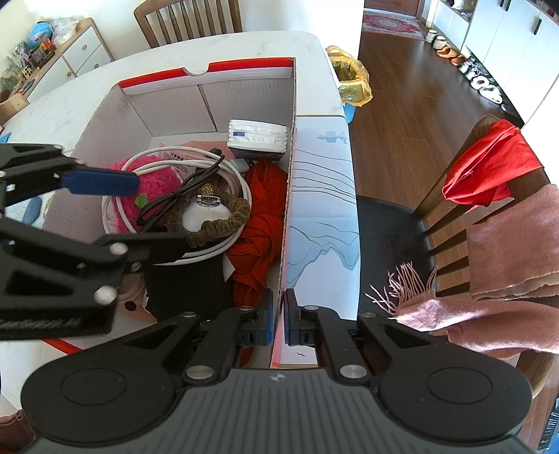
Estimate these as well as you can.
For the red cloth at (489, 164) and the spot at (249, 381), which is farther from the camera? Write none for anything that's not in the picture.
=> The red cloth at (489, 164).
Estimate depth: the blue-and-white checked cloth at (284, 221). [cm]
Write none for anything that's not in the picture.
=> none
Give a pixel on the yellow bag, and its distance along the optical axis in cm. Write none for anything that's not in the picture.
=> (351, 77), 107.7 cm
